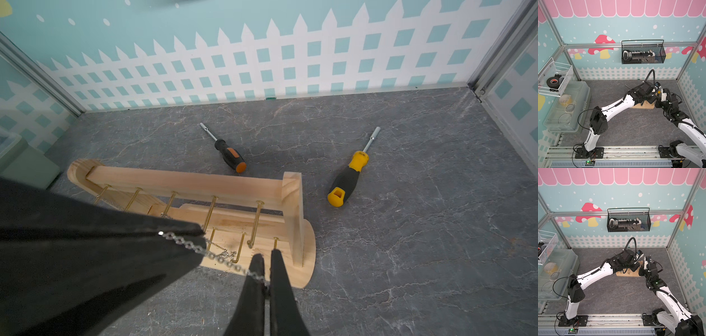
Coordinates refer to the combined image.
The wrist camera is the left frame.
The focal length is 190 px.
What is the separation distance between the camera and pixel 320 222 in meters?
0.308

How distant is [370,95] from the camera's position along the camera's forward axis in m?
0.456

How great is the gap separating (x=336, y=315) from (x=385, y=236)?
12.4 cm

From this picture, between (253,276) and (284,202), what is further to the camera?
(284,202)

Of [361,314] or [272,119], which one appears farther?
[272,119]

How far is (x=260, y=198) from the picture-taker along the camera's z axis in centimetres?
14.9

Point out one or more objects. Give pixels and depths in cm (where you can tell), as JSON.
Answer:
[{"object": "jewelry display stand", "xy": [233, 187], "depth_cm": 15.7}, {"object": "orange-black nut driver", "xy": [230, 156], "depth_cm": 38.3}, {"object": "silver chain necklace", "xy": [230, 263]}]

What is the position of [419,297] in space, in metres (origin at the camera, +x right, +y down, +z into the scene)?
(0.193, 0.157, 0.234)

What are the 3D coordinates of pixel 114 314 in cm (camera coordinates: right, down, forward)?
(-5.0, 4.7, 6.2)

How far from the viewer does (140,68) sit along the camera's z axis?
21.65 inches

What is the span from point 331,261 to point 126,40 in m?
0.664

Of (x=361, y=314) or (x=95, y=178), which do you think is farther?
(x=361, y=314)

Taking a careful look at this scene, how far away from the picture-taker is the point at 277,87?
53.5 cm

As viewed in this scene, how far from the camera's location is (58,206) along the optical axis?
0.051 metres

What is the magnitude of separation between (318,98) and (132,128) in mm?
535

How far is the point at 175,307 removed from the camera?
0.905 feet

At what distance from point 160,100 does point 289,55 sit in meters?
0.442

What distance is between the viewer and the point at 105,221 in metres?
0.056
